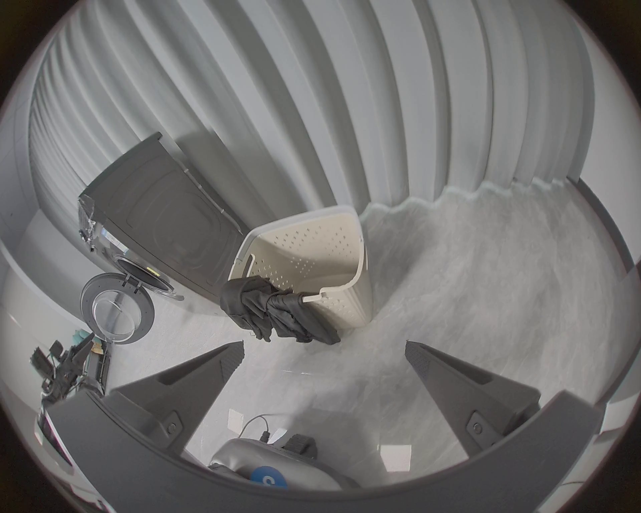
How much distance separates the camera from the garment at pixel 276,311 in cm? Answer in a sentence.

I'd say 39.3 centimeters.

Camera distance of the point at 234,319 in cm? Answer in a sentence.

It's roughly 42.2 centimeters from the lens.

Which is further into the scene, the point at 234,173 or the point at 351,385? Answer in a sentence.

The point at 234,173 is deeper.

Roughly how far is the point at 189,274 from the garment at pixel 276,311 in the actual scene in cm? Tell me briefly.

Somewhere around 42.8 centimeters.

